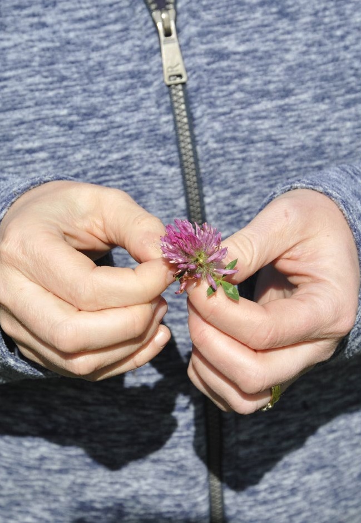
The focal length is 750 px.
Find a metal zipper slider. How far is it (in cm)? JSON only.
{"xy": [169, 47], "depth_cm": 39.0}
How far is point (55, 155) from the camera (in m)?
0.414
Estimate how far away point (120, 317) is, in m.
0.332
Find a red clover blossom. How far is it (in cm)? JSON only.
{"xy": [198, 255], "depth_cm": 34.5}
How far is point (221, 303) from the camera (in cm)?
33.8
